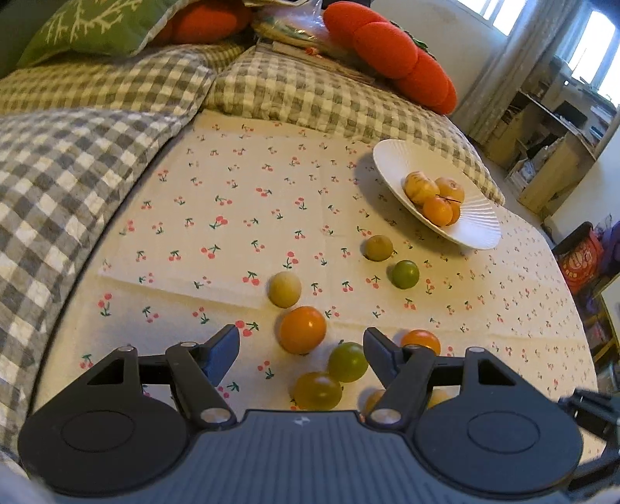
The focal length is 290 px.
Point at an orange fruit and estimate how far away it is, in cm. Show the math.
Pixel: (304, 326)
Opposite edges: (280, 343), (323, 317)
Span in the image = sqrt((323 - 280)**2 + (343 - 317)**2) = 50 px
True span ~ 3.6 cm
Distance from the camera = focal length * true span / span in the image = 290 * 3.6 / 50 = 20.9 cm
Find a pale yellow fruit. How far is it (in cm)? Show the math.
Pixel: (285, 286)
Opposite edges: (281, 307), (287, 271)
Span in the image = sqrt((287 - 281)**2 + (307 - 271)**2) = 36 px
True span ~ 2.8 cm
Distance from the camera = focal length * true span / span in the image = 290 * 2.8 / 36 = 22.6 cm
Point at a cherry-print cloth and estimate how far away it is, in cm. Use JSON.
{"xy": [246, 200], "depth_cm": 29.0}
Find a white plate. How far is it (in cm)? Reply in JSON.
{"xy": [397, 158], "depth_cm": 38.1}
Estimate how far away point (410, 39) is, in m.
0.415
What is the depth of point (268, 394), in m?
0.185
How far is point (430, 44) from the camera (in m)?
1.605
